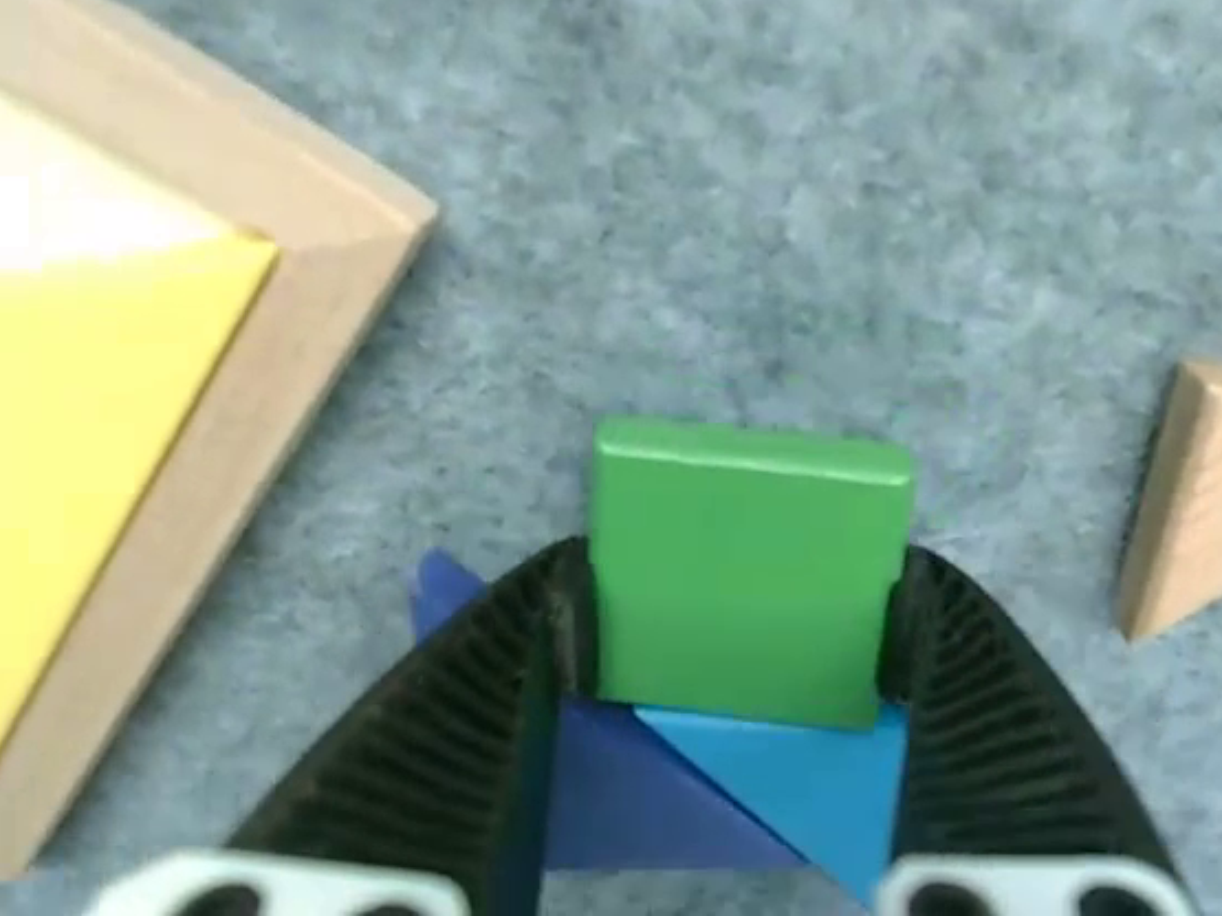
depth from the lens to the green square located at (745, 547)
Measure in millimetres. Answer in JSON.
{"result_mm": 109}
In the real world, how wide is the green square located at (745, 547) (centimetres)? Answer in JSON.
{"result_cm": 3.3}
